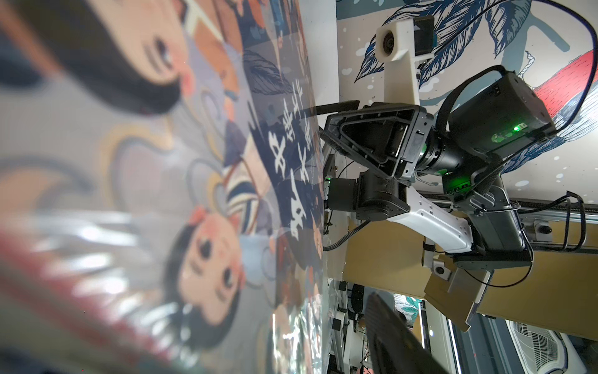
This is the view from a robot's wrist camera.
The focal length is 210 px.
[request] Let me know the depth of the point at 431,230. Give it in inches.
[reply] Seen from the camera, the point at 431,230 lies at a depth of 16.0 in.
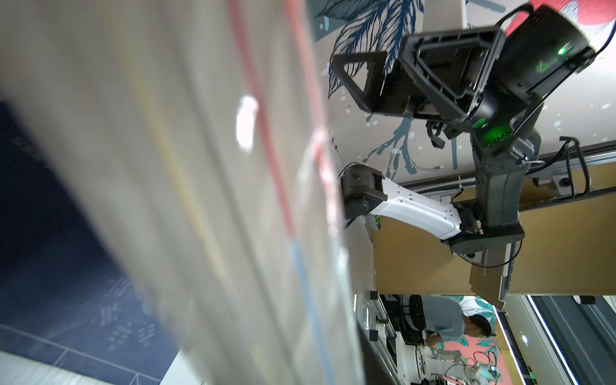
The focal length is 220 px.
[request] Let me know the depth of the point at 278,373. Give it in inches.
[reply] Seen from the camera, the point at 278,373 lies at a depth of 9.3 in.
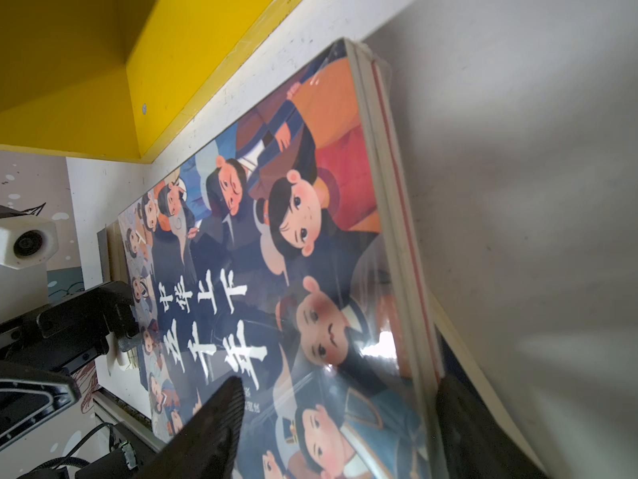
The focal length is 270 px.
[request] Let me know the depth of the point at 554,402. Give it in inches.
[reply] Seen from the camera, the point at 554,402 lies at a depth of 3.5 in.
